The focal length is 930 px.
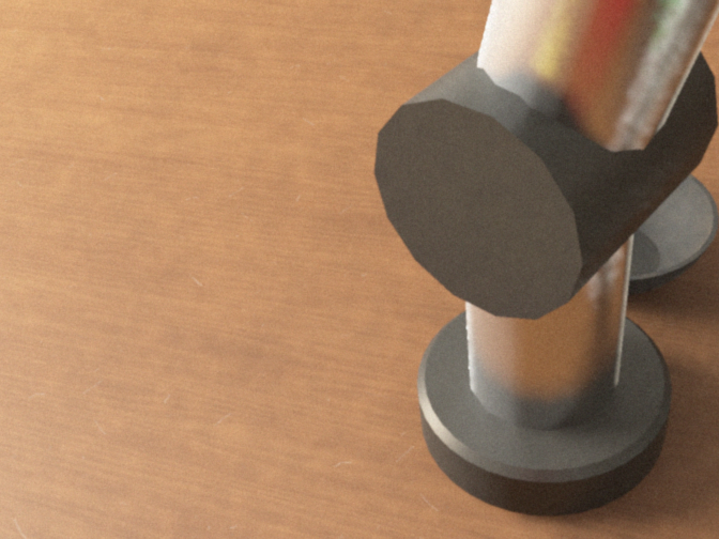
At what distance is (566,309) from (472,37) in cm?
47.2

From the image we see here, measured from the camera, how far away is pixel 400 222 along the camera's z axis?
0.380 m

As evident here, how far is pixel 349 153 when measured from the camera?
689 millimetres

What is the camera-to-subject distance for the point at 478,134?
1.046 ft

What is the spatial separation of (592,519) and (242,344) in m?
0.226

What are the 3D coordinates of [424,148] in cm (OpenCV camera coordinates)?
(2.4, -4.5, 34.3)

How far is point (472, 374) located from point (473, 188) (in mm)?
139

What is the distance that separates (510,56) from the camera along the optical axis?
12.28 inches

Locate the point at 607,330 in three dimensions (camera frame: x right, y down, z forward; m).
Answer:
(0.109, 0.027, 0.403)

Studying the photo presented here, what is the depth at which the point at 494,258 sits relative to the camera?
13.83 inches

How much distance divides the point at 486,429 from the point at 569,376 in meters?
0.052

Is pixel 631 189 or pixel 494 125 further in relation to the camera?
pixel 631 189

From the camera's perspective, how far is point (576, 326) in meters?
0.391

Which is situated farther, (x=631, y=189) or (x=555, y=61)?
(x=631, y=189)

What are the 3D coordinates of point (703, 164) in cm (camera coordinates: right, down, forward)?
(23.8, -7.3, 63.1)

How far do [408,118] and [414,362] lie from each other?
0.215m

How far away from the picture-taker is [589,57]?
0.292 m

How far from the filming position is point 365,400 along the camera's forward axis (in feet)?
1.666

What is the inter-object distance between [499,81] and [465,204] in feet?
0.158

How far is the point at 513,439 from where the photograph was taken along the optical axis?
1.422 feet
